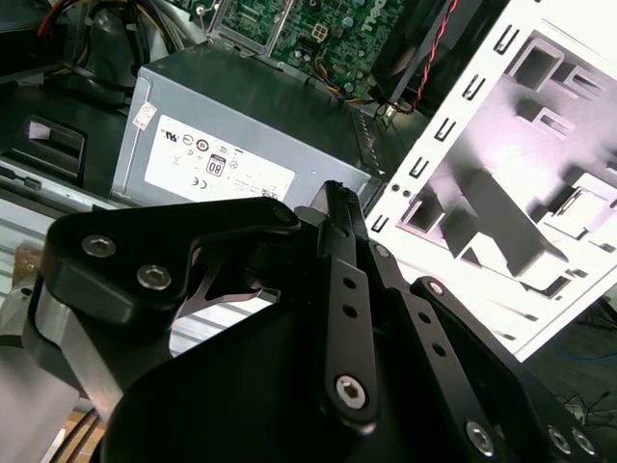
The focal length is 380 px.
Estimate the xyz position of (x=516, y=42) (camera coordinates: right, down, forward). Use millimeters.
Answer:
(89, -80, 162)

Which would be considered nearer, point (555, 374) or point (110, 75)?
point (110, 75)

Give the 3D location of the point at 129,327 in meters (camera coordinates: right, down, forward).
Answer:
(-0.033, 0.018, 0.071)

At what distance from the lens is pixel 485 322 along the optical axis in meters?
0.486

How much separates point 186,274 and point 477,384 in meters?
0.076

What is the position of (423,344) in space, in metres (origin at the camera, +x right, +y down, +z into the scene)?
(0.025, 0.025, 0.082)

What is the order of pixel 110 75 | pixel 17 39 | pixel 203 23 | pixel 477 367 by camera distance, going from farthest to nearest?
pixel 110 75 → pixel 203 23 → pixel 17 39 → pixel 477 367

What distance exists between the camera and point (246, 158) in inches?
8.29

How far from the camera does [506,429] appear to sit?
0.274ft

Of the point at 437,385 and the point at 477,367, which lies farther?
the point at 477,367

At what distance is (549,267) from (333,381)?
251 mm

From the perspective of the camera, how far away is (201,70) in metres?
0.223

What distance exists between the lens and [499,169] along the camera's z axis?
1.211 feet

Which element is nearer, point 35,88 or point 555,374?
point 35,88

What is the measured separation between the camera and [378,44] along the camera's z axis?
305 millimetres

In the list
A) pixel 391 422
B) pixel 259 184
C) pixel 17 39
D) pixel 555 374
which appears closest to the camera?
pixel 391 422

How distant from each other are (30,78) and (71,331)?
323 millimetres

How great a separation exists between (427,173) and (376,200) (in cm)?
3.0

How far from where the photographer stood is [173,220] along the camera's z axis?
9.2cm

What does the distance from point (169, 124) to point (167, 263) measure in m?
0.145

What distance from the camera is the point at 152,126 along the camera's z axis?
0.665ft

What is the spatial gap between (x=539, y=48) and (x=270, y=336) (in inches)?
12.41

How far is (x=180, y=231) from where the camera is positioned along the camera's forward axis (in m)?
0.090
